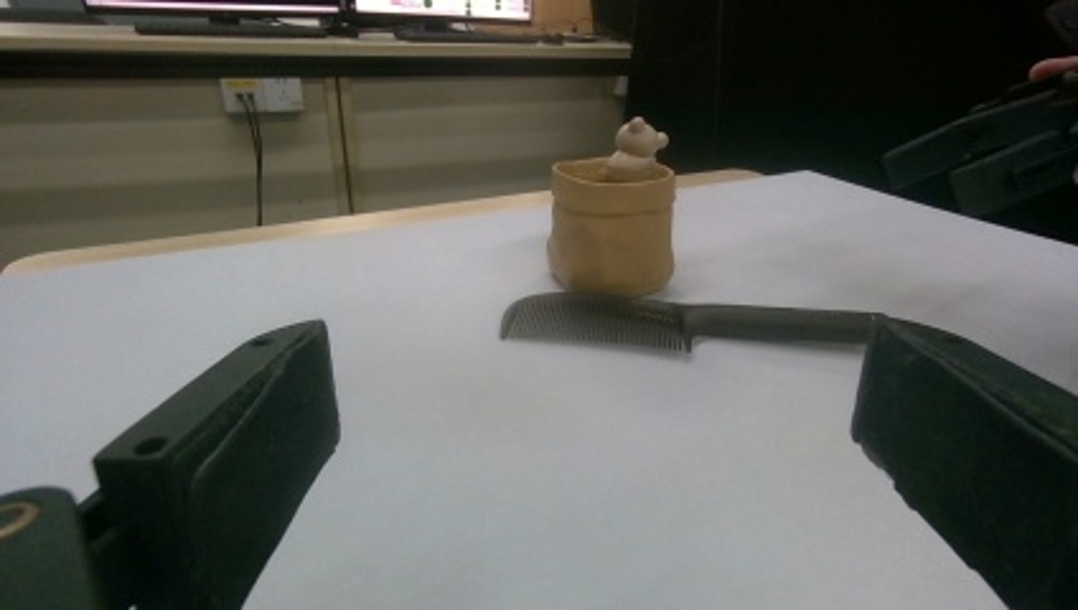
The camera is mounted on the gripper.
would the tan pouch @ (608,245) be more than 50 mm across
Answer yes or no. yes
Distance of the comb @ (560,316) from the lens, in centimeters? 32.9
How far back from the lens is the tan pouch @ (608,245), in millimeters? 336
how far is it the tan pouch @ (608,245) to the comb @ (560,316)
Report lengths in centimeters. 5.3
